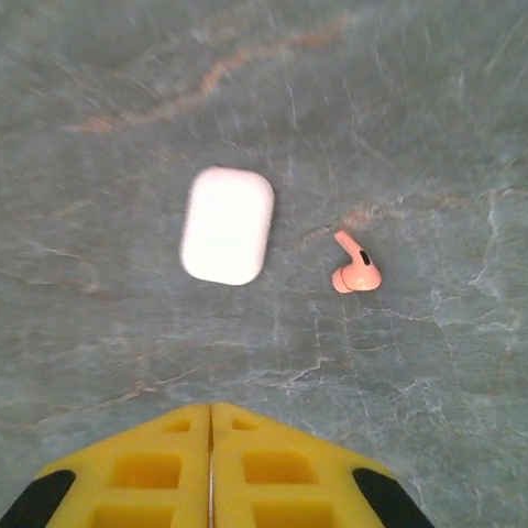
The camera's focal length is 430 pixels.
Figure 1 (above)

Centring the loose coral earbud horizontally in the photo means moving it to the left.
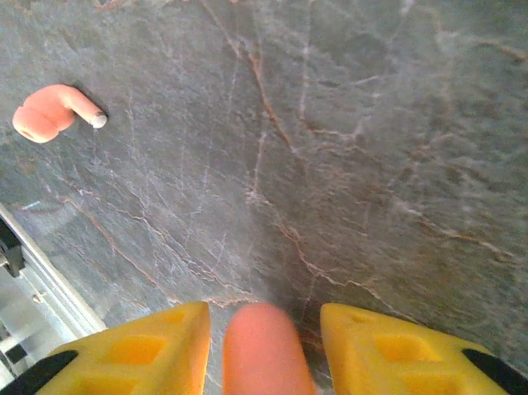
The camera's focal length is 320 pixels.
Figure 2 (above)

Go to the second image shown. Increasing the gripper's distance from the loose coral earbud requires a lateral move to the right.
